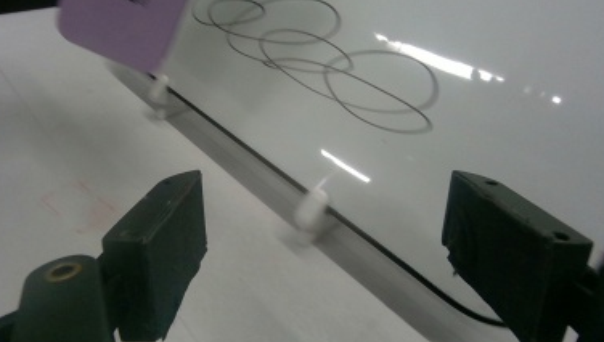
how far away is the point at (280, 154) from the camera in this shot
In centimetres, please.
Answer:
21.0 centimetres
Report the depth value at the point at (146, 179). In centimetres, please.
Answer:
23.5 centimetres
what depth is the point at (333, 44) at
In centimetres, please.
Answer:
20.2 centimetres
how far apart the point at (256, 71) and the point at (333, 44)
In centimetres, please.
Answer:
5.6 centimetres
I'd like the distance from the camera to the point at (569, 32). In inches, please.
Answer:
5.7 inches
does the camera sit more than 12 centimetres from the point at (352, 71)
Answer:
Yes
